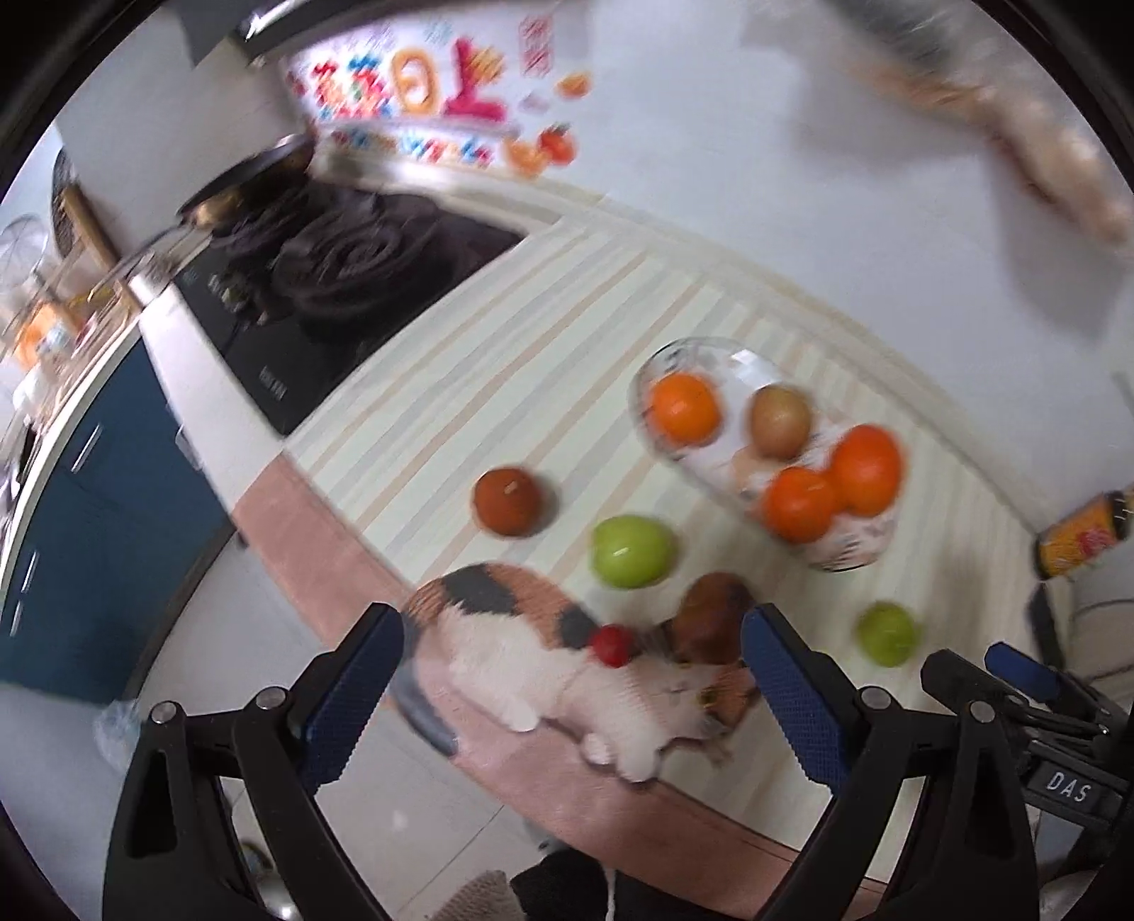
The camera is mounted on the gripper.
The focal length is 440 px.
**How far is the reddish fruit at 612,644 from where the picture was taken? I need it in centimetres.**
28.7

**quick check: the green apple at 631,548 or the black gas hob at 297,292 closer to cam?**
green apple

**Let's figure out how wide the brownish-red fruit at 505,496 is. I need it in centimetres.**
5.3

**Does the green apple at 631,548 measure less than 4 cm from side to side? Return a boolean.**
false

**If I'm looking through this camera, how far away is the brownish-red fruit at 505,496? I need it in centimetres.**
30.3

